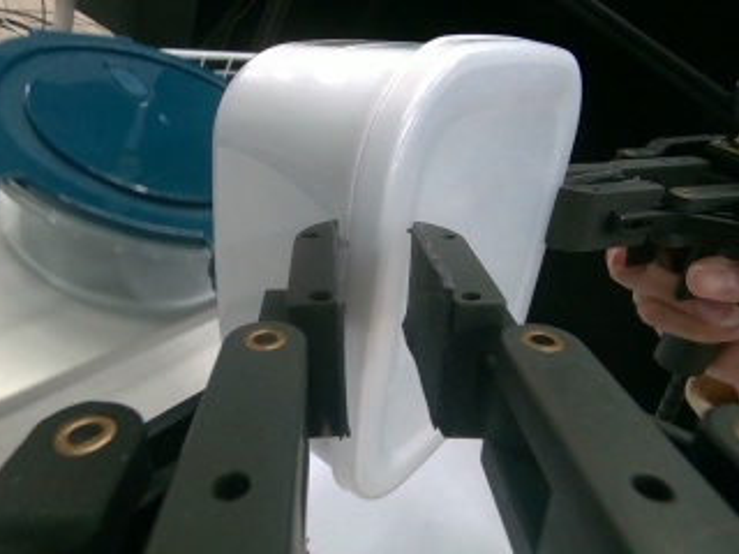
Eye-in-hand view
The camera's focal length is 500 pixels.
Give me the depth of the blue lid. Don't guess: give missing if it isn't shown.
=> Approximately 18.7 centimeters.
